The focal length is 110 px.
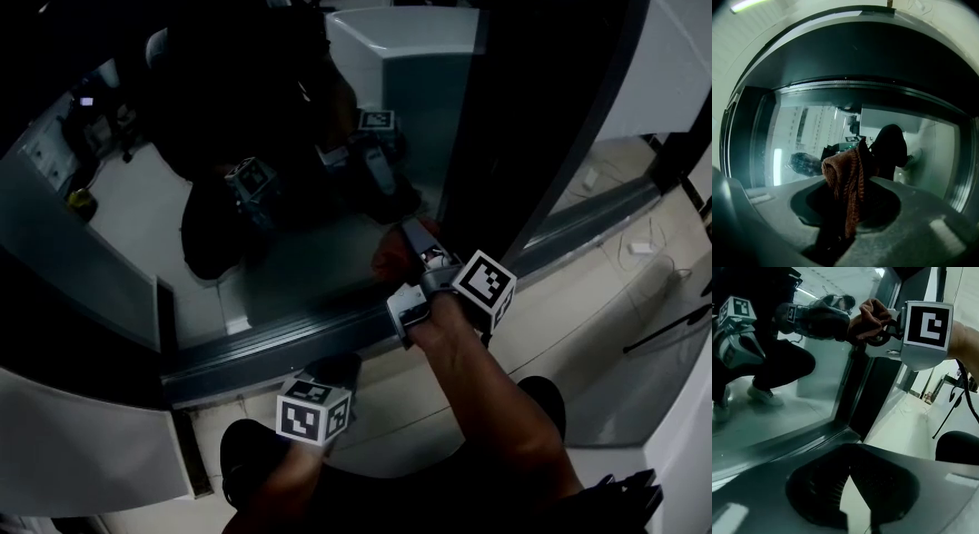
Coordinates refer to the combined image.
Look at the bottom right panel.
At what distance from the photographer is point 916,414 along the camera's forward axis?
1.361 meters

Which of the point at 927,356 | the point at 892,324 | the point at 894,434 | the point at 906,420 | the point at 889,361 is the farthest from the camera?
the point at 906,420

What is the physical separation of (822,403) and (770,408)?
0.419 m

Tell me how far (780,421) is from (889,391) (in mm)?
624

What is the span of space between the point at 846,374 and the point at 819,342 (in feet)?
1.556

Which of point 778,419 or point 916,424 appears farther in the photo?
point 916,424

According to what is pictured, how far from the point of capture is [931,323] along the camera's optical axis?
0.261 feet

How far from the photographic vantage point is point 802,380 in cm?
83.8

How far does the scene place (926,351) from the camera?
0.312ft

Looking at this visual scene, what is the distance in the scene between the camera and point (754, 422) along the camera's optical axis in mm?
516

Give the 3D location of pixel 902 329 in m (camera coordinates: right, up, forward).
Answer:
(0.073, 0.089, 0.111)

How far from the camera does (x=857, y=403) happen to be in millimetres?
464

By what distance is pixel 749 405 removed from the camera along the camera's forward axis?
0.589 m

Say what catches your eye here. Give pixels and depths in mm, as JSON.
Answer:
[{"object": "cloth", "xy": [867, 325], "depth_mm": 143}]

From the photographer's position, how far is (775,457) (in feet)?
0.893

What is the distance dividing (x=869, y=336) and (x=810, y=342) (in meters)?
0.716

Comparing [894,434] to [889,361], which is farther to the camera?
[894,434]

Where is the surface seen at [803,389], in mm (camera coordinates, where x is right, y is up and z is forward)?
(-350, 94, 877)
